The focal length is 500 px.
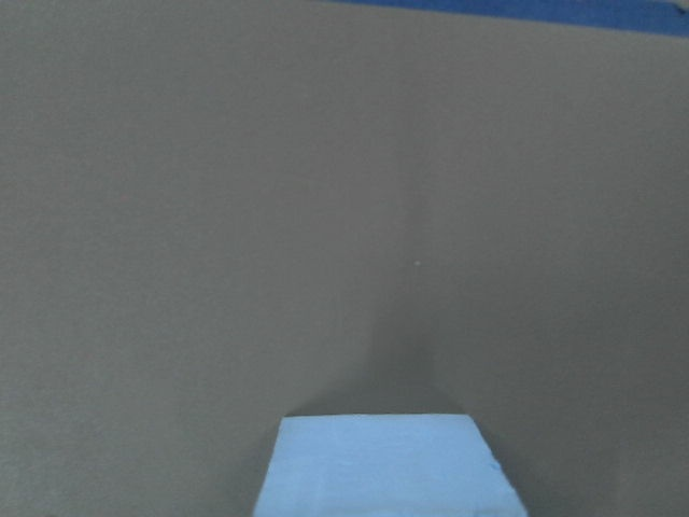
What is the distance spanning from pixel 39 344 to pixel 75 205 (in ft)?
0.163

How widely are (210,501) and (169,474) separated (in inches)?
0.67

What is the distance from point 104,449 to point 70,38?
0.138 metres

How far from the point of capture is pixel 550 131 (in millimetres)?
160

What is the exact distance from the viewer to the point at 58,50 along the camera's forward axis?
0.161m

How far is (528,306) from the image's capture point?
6.50 inches

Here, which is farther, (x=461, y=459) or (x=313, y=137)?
(x=313, y=137)

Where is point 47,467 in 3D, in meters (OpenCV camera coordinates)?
(-0.104, 0.073, 0.175)

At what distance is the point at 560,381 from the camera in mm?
167

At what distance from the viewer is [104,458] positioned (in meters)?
0.174

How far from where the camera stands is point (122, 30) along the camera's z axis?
0.160 meters

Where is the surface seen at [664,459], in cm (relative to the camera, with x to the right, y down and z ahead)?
(10.9, 6.8, 16.9)

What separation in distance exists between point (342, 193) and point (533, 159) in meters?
0.062

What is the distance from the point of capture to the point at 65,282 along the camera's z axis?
6.64 inches

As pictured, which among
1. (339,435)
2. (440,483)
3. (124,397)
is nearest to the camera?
(440,483)

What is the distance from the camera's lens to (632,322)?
0.540 ft

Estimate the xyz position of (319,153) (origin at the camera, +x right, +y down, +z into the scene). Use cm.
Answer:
(-0.8, -3.5, 16.2)

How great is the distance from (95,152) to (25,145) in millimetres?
24

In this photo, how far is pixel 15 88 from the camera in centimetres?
16.3

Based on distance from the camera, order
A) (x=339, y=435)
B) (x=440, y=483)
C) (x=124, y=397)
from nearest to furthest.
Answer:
(x=440, y=483), (x=339, y=435), (x=124, y=397)

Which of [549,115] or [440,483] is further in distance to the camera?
[549,115]

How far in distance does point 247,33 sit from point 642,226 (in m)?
0.141

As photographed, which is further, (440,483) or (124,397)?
(124,397)
